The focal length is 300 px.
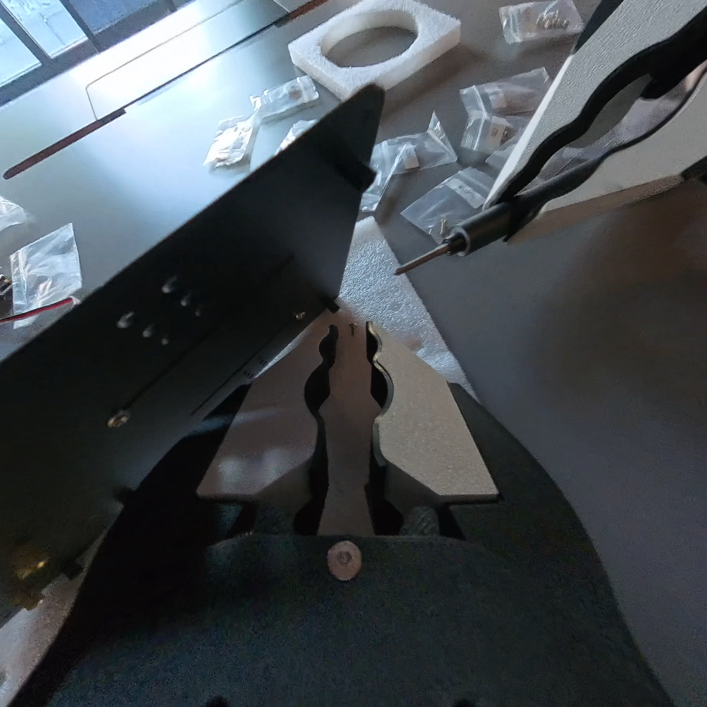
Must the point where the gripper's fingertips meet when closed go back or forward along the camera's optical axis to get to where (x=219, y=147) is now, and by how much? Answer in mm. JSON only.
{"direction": "forward", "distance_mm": 118}

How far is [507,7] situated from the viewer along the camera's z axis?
0.250m

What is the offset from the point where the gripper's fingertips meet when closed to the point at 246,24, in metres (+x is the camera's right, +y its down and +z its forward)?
(-0.127, -0.379, 0.202)

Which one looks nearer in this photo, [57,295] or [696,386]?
[696,386]

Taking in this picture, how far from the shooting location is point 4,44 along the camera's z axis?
202.7 centimetres

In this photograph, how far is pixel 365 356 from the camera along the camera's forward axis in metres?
0.169

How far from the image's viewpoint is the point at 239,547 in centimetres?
5.2

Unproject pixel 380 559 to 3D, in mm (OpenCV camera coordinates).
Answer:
(5, 35, 50)

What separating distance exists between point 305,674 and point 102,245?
0.326m

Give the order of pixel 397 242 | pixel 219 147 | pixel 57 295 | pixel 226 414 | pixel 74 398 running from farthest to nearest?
pixel 219 147
pixel 57 295
pixel 397 242
pixel 226 414
pixel 74 398

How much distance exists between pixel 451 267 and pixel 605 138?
0.439 ft

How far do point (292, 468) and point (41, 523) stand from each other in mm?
83

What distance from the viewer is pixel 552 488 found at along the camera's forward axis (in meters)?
0.065

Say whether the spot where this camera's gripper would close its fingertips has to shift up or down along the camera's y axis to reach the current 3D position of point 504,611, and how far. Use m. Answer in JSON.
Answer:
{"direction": "down", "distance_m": 0.053}

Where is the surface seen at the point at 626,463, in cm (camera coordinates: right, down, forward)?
(12.1, 4.9, 13.1)

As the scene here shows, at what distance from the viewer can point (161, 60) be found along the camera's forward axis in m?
0.360

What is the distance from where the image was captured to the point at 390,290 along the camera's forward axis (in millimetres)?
182

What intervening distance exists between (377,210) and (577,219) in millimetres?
121

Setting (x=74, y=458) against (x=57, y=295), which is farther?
(x=57, y=295)

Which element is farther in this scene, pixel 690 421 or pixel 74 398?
pixel 690 421

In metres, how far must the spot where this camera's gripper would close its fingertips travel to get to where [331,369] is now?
0.031

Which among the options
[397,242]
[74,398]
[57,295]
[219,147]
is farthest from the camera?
[219,147]

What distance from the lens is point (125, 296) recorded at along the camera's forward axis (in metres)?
0.052

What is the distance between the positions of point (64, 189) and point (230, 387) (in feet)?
1.071

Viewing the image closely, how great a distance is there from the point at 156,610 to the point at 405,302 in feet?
0.529

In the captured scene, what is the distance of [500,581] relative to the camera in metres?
0.047

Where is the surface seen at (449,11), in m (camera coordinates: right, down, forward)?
(0.093, -0.330, 0.287)
